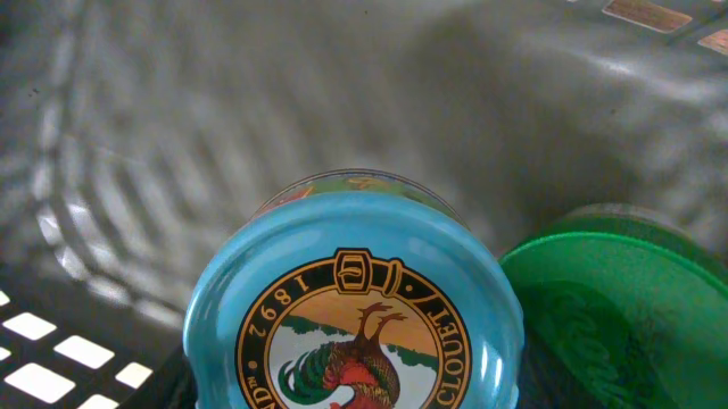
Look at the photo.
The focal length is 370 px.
[request] Measure the straight-line distance from the blue-lidded can at (x=355, y=307) to pixel (x=404, y=52). (in m) Just the number.
[reply] 0.136
[request] Work out how far pixel (x=99, y=144) is from the camera's viewpoint. (in m) Just the number.
[reply] 0.203
[request] What's the z-distance of the blue-lidded can at (x=355, y=307) from the camera? (in m) Just the number.
[reply] 0.074
[request] Need depth of pixel (x=266, y=158) from the camera. (in m) Just the number.
[reply] 0.191
[request] What's the z-distance of pixel (x=228, y=339) from the camera? (in m) Just the number.
[reply] 0.075
[request] depth from camera for pixel (x=272, y=72)
(in m) Just the number.
[reply] 0.184
[request] how far is pixel (x=99, y=144) from pixel (x=228, y=339) in real life
(in m) Just the number.
[reply] 0.185
[request] How long would a straight line from pixel (x=272, y=72) to pixel (x=656, y=83) be? (in m) Just the number.
[reply] 0.173
